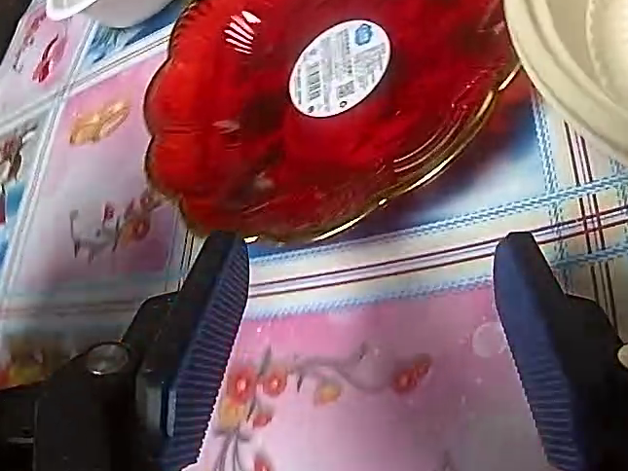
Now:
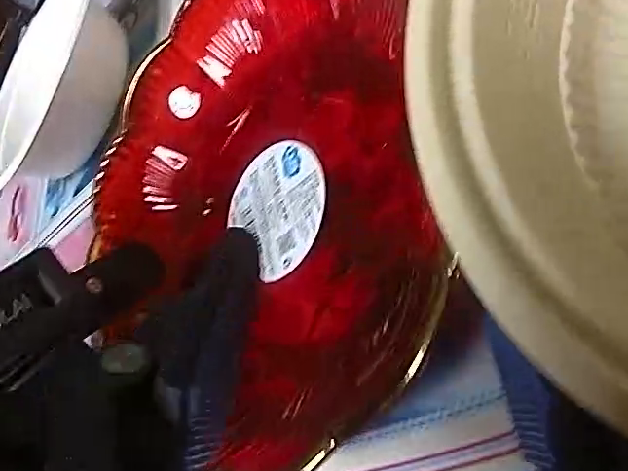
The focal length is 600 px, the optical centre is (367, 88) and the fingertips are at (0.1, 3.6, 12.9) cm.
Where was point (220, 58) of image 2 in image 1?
out of view
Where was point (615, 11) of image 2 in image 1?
out of view
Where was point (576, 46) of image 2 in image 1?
out of view
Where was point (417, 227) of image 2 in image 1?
[459, 91]
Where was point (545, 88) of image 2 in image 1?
[580, 6]
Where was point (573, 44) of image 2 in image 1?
out of view
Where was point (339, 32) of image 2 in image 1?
out of view
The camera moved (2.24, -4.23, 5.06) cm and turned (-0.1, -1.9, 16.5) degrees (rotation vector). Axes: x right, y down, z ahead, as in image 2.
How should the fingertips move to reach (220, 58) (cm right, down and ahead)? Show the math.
Match in image 1: out of view, so can't triangulate
Depth ≈ 20.0 cm
Right of the camera = (x − centre x) × depth ÷ focal length = (220 − 367) × 20.0 ÷ 600 = -4.9 cm
Down from the camera = (y − centre y) × depth ÷ focal length = (58 − 88) × 20.0 ÷ 600 = -1.0 cm
From the fingertips = (right, down, depth) − fingertips = (-4.9, -1.0, 20.0) − (0.1, 3.6, 12.9) = (-5.0, -4.6, 7.1) cm
If I closed now, would that point be between the fingertips? no
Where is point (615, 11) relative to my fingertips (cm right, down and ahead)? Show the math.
Match in image 1: out of view, so can't triangulate
Depth ≈ 12.7 cm
Right of the camera ≈ 5.6 cm
Down from the camera ≈ -1.7 cm
From the fingertips = (right, down, depth) − fingertips = (5.6, -1.7, 12.7) − (0.1, 3.6, 12.9) = (5.5, -5.3, -0.2) cm
If I closed now, would that point be between the fingertips? no
